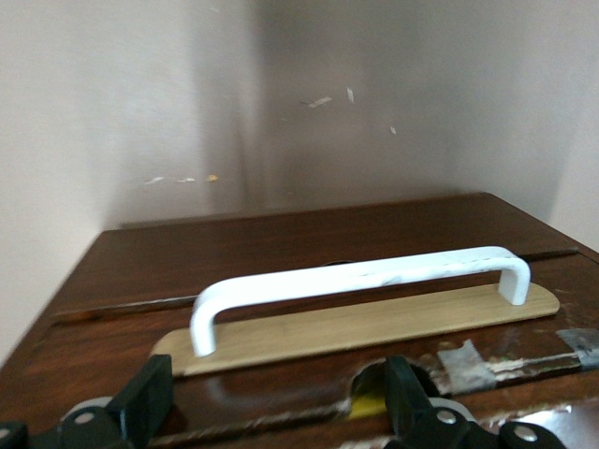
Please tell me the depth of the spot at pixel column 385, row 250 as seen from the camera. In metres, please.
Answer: 0.245 metres
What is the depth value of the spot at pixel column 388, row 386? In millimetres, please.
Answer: 141 millimetres
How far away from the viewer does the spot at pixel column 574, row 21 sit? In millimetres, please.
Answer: 286 millimetres
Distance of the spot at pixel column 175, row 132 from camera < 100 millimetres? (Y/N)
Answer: N
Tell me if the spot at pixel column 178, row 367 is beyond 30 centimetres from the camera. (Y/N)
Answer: N
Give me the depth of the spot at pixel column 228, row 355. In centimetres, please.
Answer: 16.2 centimetres
